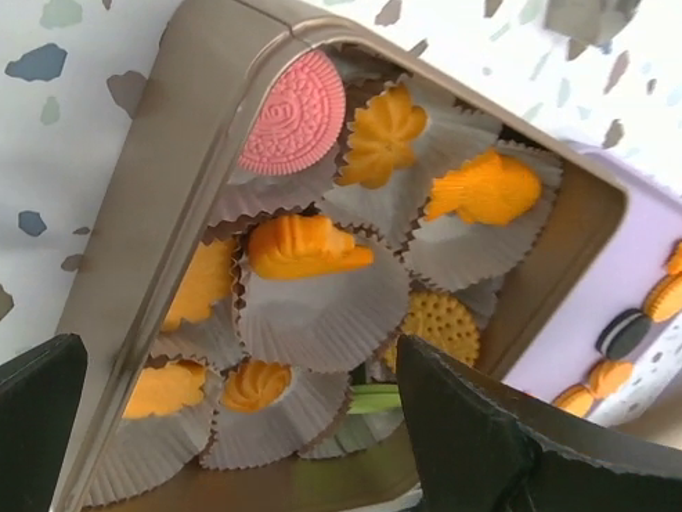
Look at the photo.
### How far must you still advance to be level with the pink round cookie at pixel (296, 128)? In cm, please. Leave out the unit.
5.6

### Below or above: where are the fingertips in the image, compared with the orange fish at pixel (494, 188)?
below

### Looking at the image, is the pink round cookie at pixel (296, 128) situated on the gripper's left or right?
right

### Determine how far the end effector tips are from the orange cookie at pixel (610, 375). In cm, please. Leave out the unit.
44.5

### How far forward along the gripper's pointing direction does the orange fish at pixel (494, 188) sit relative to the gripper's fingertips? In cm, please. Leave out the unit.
9.4

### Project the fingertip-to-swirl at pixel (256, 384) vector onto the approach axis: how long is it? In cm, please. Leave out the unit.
3.5

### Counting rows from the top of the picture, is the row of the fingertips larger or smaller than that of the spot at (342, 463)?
smaller

